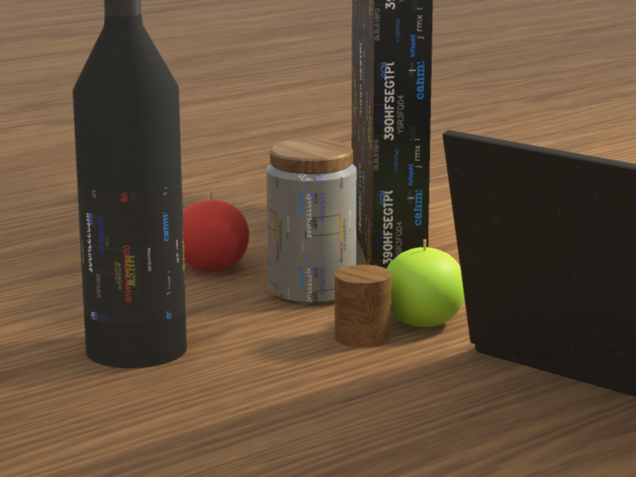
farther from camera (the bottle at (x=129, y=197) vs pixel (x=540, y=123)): Pixel (x=540, y=123)
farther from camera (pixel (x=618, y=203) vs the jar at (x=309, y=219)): The jar at (x=309, y=219)
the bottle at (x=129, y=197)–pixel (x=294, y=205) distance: 0.21 metres
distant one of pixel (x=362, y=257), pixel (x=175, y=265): Pixel (x=362, y=257)
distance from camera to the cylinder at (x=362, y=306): 1.38 metres
